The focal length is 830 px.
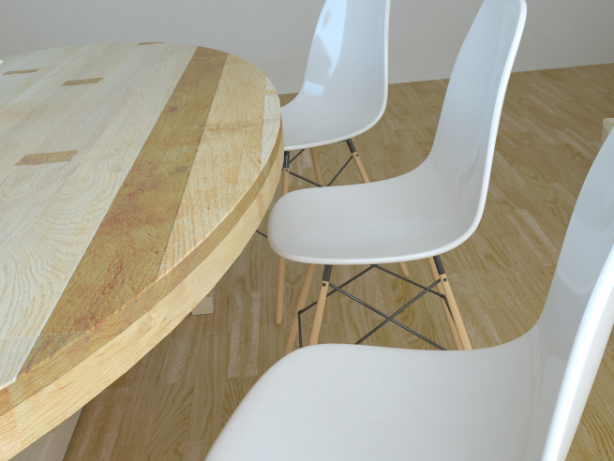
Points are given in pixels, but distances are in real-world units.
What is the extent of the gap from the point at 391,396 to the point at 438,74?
3.97 metres

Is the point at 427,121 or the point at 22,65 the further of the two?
the point at 427,121

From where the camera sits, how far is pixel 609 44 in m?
4.84

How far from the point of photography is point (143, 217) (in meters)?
1.05

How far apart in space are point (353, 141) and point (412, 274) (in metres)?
1.44

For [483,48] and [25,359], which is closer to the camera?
[25,359]

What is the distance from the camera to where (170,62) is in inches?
82.0

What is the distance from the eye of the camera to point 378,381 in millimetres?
1152

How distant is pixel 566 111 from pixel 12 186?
329cm

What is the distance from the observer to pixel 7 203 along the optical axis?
3.76ft

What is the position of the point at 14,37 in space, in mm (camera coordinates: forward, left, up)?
(4701, 1698, 1114)

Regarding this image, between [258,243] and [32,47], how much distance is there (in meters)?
2.63

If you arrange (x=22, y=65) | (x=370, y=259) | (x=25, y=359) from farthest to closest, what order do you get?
(x=22, y=65) > (x=370, y=259) > (x=25, y=359)

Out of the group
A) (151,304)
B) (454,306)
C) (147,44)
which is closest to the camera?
(151,304)

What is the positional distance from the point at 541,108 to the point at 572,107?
0.48 ft

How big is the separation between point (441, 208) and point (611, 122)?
1.28 meters

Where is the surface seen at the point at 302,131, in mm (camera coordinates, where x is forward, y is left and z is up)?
(2409, 14, 289)

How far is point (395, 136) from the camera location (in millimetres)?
3853

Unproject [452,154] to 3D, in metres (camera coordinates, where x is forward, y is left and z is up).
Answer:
(1.74, -0.31, 0.16)

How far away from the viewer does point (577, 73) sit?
15.4 feet

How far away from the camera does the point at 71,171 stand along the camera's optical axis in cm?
127

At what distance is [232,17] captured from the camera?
4.70 m
